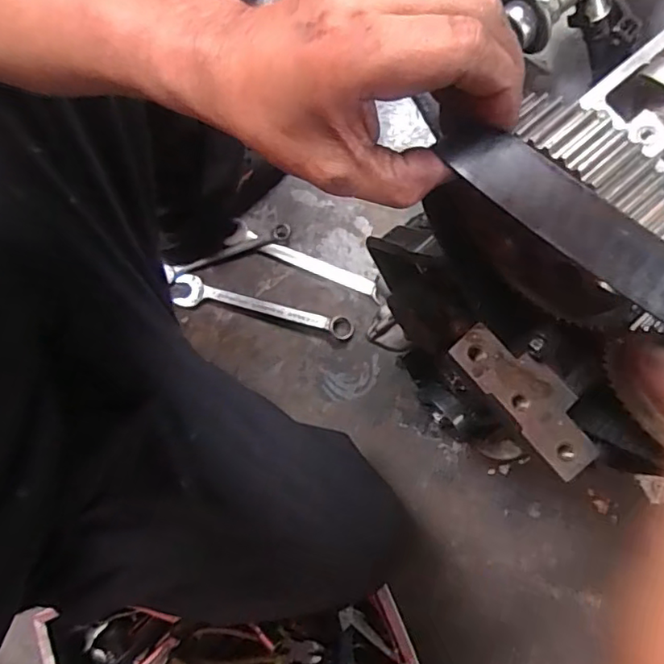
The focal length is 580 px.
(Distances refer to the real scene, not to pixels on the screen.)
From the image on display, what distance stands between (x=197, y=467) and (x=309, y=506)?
122 millimetres

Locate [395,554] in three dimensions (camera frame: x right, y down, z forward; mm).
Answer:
(73, 257, 665)

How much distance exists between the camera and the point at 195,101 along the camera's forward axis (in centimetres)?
26.0

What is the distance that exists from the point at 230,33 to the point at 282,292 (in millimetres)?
616

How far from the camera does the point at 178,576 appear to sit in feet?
1.61

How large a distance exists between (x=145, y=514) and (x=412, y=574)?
47.2cm

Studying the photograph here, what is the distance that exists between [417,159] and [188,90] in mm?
107

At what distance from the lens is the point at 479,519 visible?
2.675 ft

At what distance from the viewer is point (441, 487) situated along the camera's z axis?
0.83 metres

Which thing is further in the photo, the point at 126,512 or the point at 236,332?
the point at 236,332

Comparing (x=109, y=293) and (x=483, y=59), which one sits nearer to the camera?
(x=483, y=59)

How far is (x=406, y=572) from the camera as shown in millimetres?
815

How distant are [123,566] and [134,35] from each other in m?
0.41

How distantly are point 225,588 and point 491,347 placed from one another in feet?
1.09

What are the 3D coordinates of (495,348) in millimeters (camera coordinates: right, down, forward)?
(99, 10, 348)

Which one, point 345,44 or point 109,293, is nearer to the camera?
point 345,44

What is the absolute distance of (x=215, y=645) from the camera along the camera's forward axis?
0.66 meters

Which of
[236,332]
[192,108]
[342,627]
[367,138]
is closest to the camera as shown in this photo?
[367,138]

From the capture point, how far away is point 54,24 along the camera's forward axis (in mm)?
278

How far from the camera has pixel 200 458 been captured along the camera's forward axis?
1.587 feet

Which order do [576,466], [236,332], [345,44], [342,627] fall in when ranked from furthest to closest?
[236,332] → [342,627] → [576,466] → [345,44]

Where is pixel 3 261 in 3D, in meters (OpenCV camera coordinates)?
(-0.252, -0.054, 0.443)

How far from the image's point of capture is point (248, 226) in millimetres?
886
